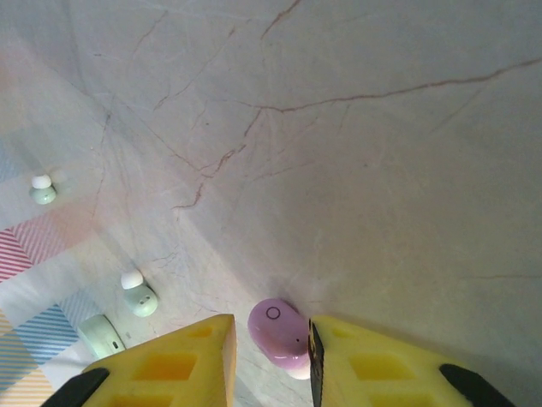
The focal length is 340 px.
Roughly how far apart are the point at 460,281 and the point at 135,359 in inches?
2.57

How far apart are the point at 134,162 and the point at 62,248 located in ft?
0.820

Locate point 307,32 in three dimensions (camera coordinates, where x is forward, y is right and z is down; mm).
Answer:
(62, 7, -32)

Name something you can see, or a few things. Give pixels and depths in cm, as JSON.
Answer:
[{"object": "lilac earbud", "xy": [277, 332], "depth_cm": 9.5}]

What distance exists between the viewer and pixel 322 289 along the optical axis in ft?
0.301

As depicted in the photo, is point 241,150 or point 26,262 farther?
point 26,262

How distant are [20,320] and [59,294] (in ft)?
0.620

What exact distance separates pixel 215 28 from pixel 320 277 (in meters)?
0.066

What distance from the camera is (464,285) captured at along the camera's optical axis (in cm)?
6.4

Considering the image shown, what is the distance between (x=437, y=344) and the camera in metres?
0.074

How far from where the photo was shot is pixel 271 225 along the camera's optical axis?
9.4 centimetres

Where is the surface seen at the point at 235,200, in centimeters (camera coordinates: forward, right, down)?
(10.1, -1.1, -0.1)

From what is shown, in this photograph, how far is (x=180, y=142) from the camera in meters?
0.106

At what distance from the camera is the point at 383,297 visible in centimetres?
7.9

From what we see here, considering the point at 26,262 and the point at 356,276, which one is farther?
the point at 26,262

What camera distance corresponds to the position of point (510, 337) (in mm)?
62

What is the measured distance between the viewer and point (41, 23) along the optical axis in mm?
135

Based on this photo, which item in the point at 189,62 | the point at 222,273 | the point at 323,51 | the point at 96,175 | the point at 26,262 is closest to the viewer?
the point at 323,51
